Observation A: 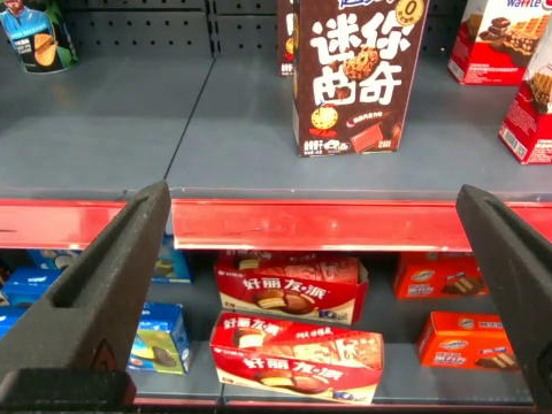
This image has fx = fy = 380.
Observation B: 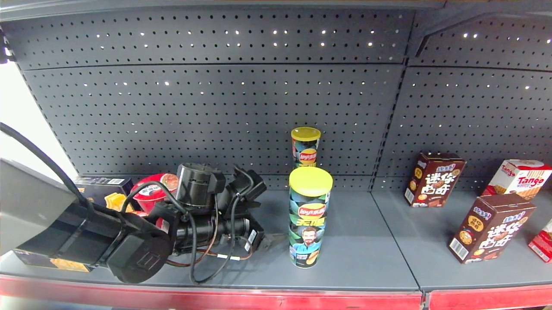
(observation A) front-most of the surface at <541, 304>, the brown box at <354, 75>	The surface at <541, 304>.
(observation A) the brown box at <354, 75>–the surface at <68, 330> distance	25.7 cm.
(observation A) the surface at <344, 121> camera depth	29.8 cm.
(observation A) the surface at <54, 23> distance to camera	44.8 cm.
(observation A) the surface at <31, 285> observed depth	58.8 cm.
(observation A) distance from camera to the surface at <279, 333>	52.1 cm.
